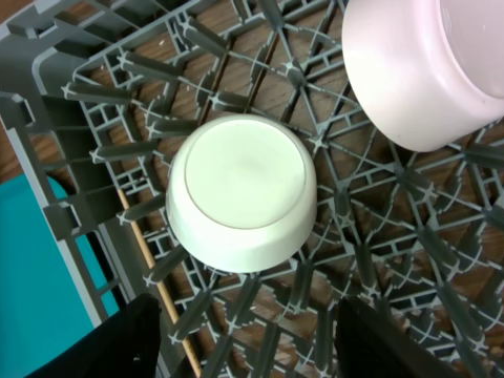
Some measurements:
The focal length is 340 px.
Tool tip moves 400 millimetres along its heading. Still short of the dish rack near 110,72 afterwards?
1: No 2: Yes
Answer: 1
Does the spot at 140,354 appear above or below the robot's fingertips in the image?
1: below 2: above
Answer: 1
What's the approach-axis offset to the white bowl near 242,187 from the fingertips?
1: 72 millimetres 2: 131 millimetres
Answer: 2
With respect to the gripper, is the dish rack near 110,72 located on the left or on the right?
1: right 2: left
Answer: 2
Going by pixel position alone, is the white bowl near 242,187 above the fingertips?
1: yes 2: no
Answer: 1
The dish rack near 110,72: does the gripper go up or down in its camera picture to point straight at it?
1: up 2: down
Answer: 1
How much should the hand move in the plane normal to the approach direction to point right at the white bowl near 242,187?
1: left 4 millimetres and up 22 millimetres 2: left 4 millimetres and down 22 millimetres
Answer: 2
